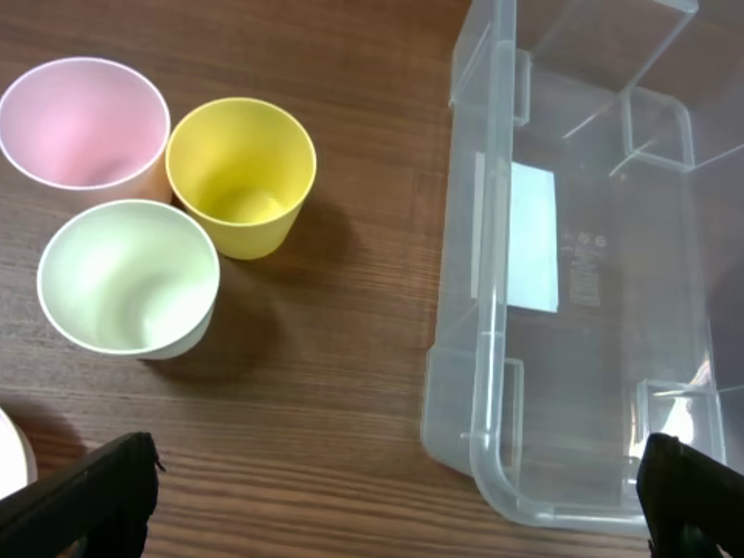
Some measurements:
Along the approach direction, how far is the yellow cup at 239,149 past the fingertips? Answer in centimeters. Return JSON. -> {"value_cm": 24.2}
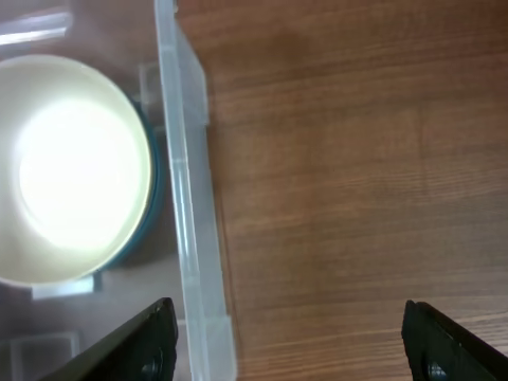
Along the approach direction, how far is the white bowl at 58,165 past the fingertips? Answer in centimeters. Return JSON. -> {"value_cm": 26.1}
